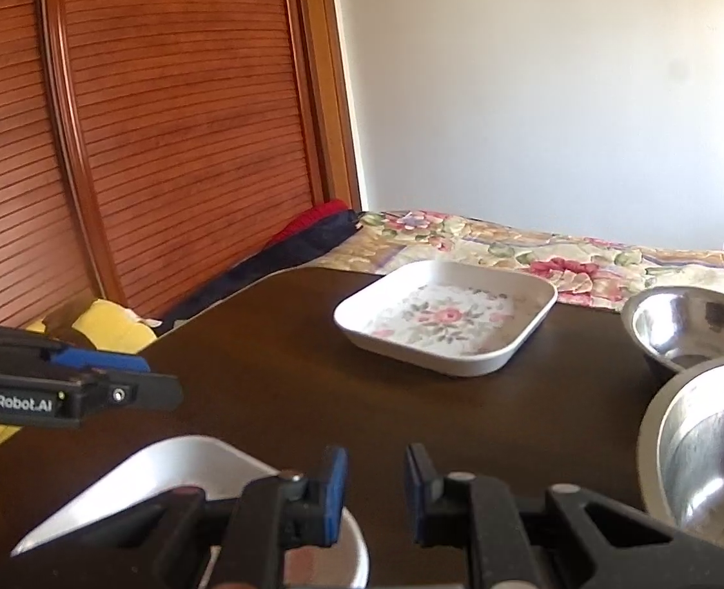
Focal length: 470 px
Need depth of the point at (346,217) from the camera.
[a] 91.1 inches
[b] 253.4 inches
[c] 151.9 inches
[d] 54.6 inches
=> d
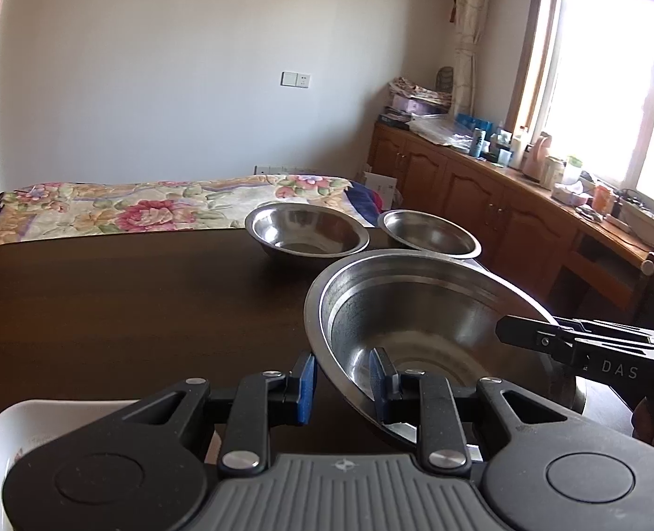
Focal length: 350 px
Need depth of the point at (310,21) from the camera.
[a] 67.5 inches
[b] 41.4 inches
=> a
